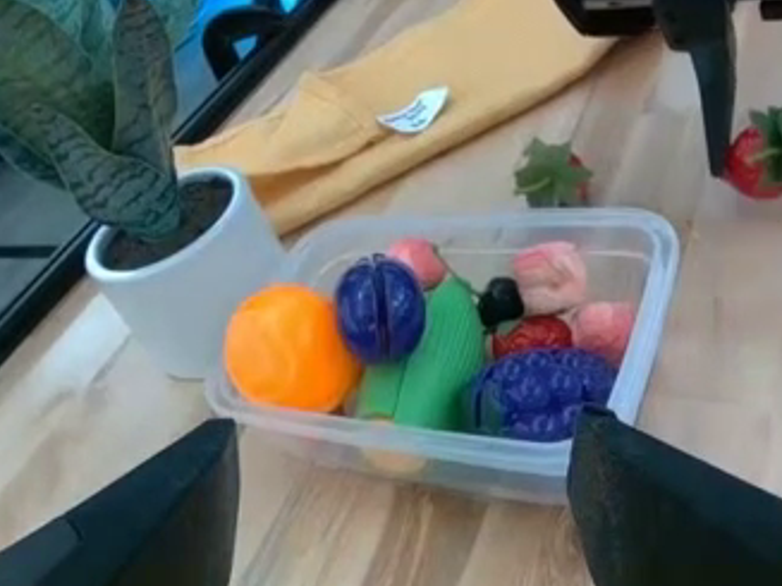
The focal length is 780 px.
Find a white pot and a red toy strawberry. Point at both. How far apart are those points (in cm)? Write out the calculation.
White pot: at (178, 297), depth: about 38.1 cm
Red toy strawberry: at (761, 173), depth: about 31.9 cm
Offset in the image plane: about 25.8 cm
Depth offset = 38.1 - 31.9 = 6.2 cm
Total distance = sqrt(offset in the image plane^2 + depth offset^2) = sqrt(25.8^2 + 6.2^2) = 26.5 cm
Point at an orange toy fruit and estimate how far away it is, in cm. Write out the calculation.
Location: (295, 367)
Opposite edges: (284, 404), (303, 289)
Span in the image = sqrt((303 - 284)^2 + (404 - 289)^2) = 117 px
Real span: about 4.6 cm
Distance = focal length * real span / span in the image = 780 * 4.6 / 117 = 30.7 cm
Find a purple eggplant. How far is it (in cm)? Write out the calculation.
Location: (379, 297)
Opposite edges: (380, 257), (380, 362)
Span in the image = 362 - 257 = 105 px
Real span: about 4.0 cm
Distance = focal length * real span / span in the image = 780 * 4.0 / 105 = 29.7 cm
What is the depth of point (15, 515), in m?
0.399
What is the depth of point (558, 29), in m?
0.515
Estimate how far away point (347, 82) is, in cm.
59.2
